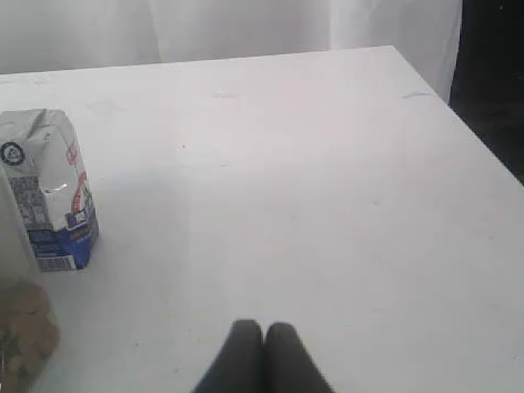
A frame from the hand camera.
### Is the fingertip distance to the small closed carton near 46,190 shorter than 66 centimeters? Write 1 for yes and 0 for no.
1

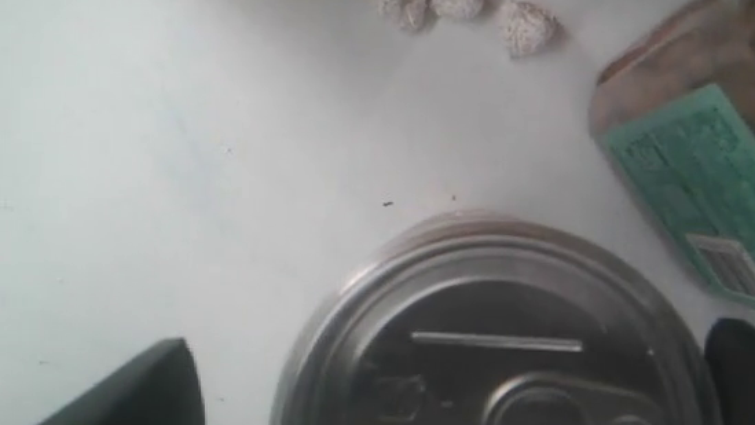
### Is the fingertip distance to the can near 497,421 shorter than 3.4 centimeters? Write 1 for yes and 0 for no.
1

